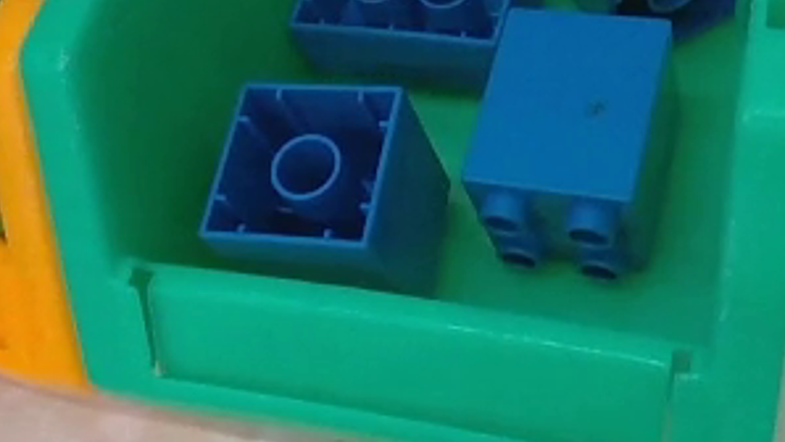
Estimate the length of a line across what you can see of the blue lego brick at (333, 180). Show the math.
Real size ≈ 4.6 cm
Edges: (220, 165), (447, 196)
Size in the image = √((447 - 220)² + (196 - 165)²) = 229 px
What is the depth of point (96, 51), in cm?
16.7
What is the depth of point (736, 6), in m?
0.22
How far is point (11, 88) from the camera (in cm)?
16.7
